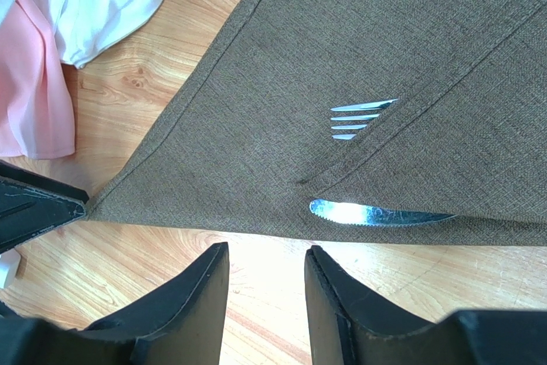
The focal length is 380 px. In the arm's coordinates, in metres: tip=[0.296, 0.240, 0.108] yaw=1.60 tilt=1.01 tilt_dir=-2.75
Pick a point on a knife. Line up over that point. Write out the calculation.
Knife: pixel (380, 213)
Spot straight below the gripper: (340, 241)
Gap right in the image ≈ 0.025 m
Gap up in the image ≈ 0.017 m
Image right, in the arm's axes = (cos(yaw), sin(yaw)) = (cos(1.60), sin(1.60)) = (-0.029, 1.000)
Image up, in the arm's axes = (-sin(yaw), cos(yaw)) = (-1.000, -0.029)
Move = gap right × image right + gap up × image up = 0.025 × (-0.029, 1.000) + 0.017 × (-1.000, -0.029) = (-0.018, 0.025) m
Target = tip + move = (0.296, 0.240) + (-0.018, 0.025) = (0.278, 0.265) m
Distance to move = √((-0.018)² + 0.025²) = 0.031 m
Lined up before the move (within 0.02 m)? 0.031 ≥ 0.02, so no
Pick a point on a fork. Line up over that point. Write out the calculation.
Fork: pixel (359, 119)
Spot straight below the gripper: (340, 241)
Gap right in the image ≈ 0.014 m
Gap up in the image ≈ 0.073 m
Image right, in the arm's axes = (cos(yaw), sin(yaw)) = (cos(1.60), sin(1.60)) = (-0.029, 1.000)
Image up, in the arm's axes = (-sin(yaw), cos(yaw)) = (-1.000, -0.029)
Move = gap right × image right + gap up × image up = 0.014 × (-0.029, 1.000) + 0.073 × (-1.000, -0.029) = (-0.073, 0.012) m
Target = tip + move = (0.296, 0.240) + (-0.073, 0.012) = (0.223, 0.252) m
Distance to move = √((-0.073)² + 0.012²) = 0.074 m
Lined up before the move (within 0.02 m)? 0.074 ≥ 0.02, so no
